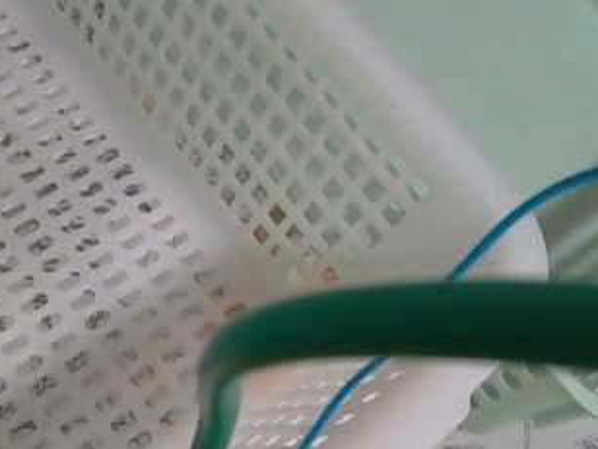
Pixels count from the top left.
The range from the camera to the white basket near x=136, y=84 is 31.5 centimeters.
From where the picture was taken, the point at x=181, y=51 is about 29.3 centimeters away.
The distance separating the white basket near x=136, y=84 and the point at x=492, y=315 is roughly 28.5 centimeters.
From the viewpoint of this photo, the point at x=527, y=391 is 26.7 centimeters away.
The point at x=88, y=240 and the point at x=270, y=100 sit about 9.4 centimeters from each other.
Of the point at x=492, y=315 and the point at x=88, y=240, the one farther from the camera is the point at x=88, y=240.
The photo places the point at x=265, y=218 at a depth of 29.9 centimeters.
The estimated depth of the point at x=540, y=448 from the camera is 32.4 centimeters.
